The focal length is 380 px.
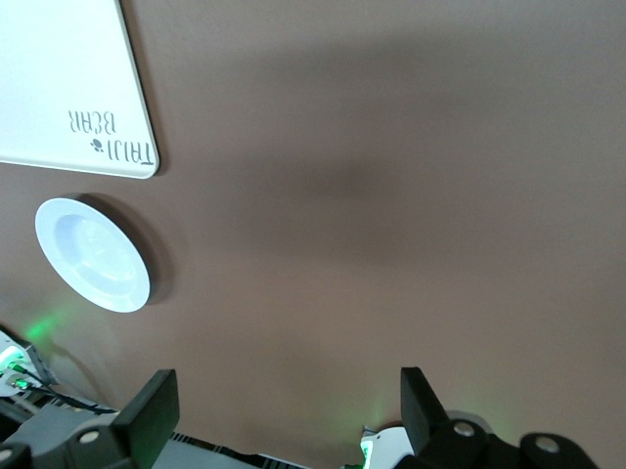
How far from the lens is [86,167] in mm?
544

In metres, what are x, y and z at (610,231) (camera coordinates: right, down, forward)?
(0.280, -0.005, 0.356)

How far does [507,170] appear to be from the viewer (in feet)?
1.180

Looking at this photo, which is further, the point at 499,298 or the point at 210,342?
the point at 210,342

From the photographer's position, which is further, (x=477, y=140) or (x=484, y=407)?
(x=484, y=407)

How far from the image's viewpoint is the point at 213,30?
38.7cm

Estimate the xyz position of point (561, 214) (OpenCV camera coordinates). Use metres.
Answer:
(0.238, -0.021, 0.363)

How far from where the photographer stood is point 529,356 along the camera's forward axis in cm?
45.7

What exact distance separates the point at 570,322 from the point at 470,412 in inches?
8.25

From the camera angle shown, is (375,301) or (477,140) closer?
(477,140)

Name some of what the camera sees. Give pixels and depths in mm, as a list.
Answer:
- plate [93,255]: 643 mm
- tray [68,98]: 494 mm

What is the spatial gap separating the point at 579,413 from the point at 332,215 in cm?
40.4

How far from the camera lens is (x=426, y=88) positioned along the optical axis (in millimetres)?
348

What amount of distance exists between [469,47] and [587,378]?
40.3 centimetres

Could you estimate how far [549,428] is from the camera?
19.92 inches

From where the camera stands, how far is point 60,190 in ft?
1.981

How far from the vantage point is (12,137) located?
56.8cm

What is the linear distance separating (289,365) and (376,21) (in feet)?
1.682
